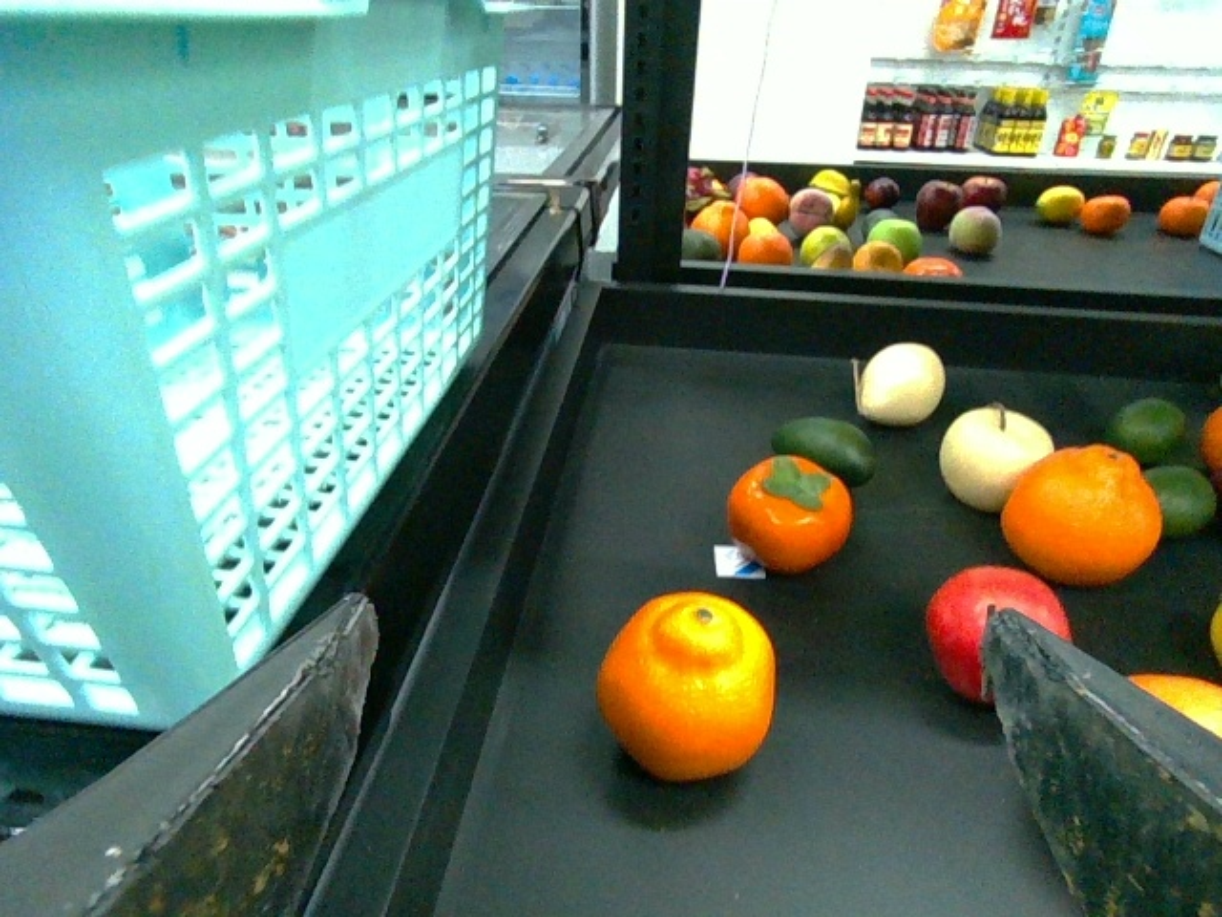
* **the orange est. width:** 10.4 centimetres
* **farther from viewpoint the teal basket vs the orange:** the orange
